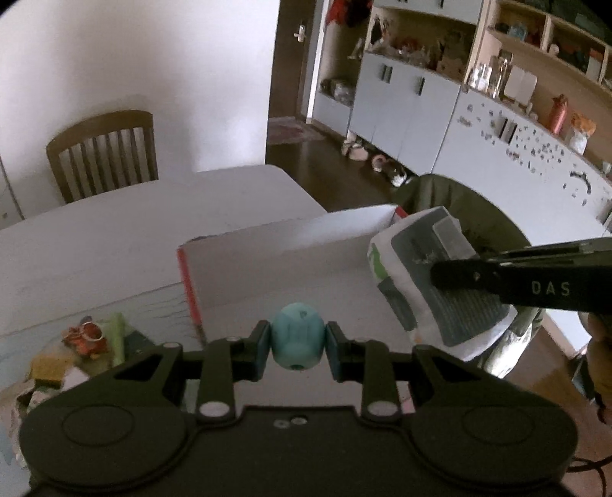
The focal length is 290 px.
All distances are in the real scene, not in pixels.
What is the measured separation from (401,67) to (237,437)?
2317mm

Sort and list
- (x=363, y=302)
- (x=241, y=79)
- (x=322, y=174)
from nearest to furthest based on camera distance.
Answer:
(x=363, y=302), (x=241, y=79), (x=322, y=174)

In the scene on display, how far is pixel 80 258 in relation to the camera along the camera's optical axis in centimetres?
35.7

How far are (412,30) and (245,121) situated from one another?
184.3 cm

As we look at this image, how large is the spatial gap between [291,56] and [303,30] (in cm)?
32.2

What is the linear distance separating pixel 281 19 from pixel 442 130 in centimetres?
188.3

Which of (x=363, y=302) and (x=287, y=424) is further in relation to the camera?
(x=363, y=302)

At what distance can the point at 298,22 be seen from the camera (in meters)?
2.10

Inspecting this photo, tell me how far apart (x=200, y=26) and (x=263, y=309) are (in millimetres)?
1106

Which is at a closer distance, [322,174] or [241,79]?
[241,79]

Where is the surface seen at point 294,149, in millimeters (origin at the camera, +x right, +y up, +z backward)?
(-61, 982, -2400)

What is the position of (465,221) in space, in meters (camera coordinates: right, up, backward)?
(0.397, 0.093, -0.607)

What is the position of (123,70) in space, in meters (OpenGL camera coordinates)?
(-0.679, 0.722, -0.744)

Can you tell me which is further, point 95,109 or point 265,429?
point 95,109

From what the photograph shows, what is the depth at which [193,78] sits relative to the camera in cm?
92.7

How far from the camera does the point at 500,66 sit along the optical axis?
1.20 meters

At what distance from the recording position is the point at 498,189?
4.567 ft

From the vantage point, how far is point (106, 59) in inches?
26.38

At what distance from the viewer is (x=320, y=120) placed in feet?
8.95

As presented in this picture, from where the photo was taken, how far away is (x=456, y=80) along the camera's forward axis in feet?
4.46

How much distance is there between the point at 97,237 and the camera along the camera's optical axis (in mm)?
394

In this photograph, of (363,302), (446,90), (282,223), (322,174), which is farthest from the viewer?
(322,174)

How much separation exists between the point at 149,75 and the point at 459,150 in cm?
176.8
